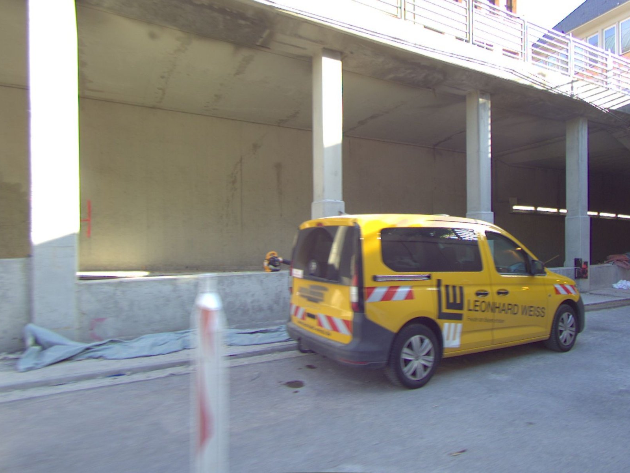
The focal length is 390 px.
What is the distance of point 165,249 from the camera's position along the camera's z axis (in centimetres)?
1017

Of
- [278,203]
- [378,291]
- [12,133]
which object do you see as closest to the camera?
[378,291]

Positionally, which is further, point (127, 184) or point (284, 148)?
point (284, 148)

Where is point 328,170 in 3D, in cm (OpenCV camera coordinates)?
(25, -113, 696)

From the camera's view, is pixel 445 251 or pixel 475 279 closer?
pixel 445 251

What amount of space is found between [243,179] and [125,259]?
144 inches

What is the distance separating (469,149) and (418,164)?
530 cm

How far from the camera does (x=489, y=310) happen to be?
4482 millimetres

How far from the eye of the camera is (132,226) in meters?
9.80

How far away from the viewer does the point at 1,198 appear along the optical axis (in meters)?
8.59

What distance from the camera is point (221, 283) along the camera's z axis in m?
6.08

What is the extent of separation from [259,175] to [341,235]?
25.9 ft

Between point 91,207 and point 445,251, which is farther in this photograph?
point 91,207

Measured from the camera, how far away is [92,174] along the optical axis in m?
9.39

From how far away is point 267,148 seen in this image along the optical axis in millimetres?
11529

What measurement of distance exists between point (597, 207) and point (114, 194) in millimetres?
21775

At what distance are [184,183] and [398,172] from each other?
7.38 meters

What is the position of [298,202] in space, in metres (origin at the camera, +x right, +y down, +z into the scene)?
(-0.50, -1.01, 11.99)

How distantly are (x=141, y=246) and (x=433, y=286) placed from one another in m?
8.12

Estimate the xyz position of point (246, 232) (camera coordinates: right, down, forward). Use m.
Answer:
(-1.96, -0.10, 11.21)

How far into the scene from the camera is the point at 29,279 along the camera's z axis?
491 centimetres

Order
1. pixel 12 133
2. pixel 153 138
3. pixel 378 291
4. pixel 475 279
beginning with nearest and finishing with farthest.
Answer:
1. pixel 378 291
2. pixel 475 279
3. pixel 12 133
4. pixel 153 138

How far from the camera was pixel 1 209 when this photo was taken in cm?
859
